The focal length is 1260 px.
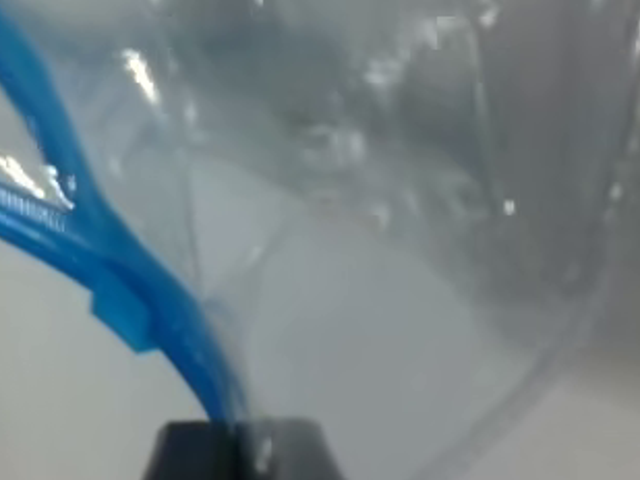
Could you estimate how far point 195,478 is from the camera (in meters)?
0.102

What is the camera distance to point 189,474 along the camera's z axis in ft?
0.339

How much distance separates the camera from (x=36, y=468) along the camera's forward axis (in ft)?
0.803

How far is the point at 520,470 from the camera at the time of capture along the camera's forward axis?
14.3 cm

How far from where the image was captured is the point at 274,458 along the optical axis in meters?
0.109

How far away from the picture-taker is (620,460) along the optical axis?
131mm
